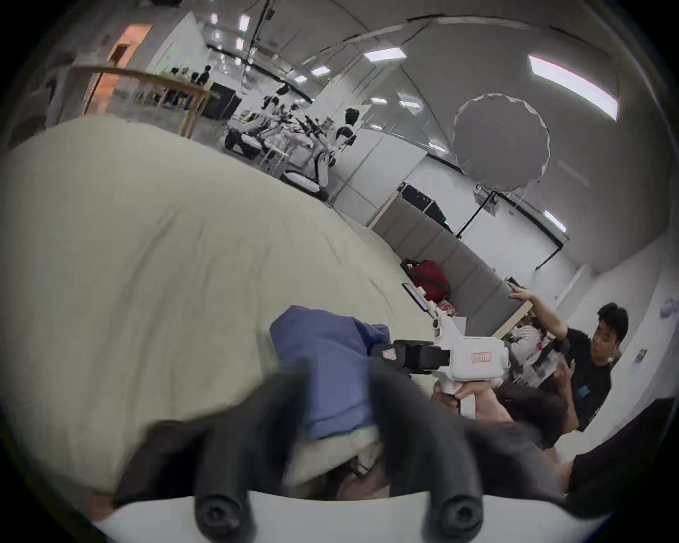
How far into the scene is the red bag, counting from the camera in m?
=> 0.970 meters
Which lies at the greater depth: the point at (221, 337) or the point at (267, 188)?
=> the point at (267, 188)
